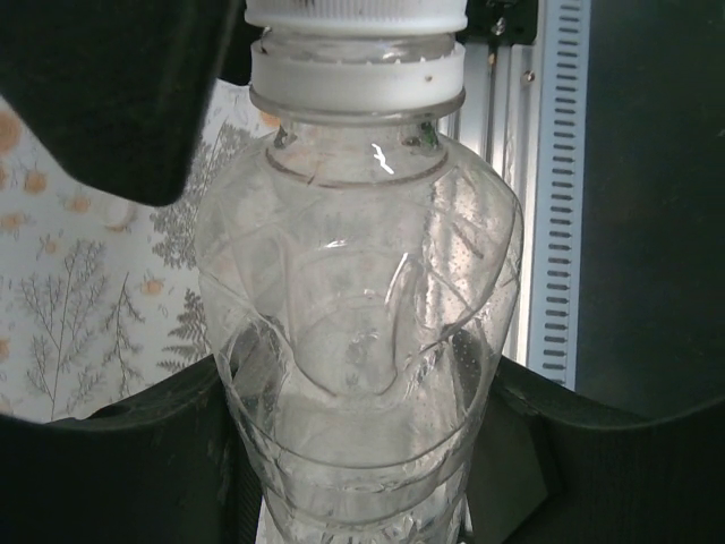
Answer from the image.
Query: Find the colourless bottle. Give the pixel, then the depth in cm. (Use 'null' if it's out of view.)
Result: column 363, row 340, 7.1 centimetres
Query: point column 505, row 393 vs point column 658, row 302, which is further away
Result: Of point column 505, row 393 and point column 658, row 302, the more distant from the viewpoint is point column 658, row 302.
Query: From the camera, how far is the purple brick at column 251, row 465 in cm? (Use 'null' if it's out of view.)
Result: null
